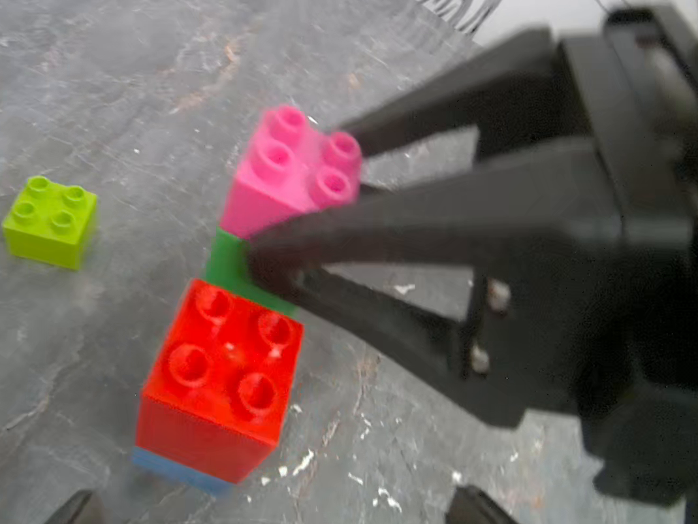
### What's the z-distance of the point at (100, 372) from the camera? No need to be exact.
About 17 cm

### what depth is the green brick located at (226, 264) at
No need to be exact.
About 12 cm

### How distant is the green brick located at (226, 264) from the red brick located at (222, 369)? No need to be exact.
About 4 cm

### What distance is the red brick located at (222, 369) from the camera at? No need to be exact.
About 10 cm

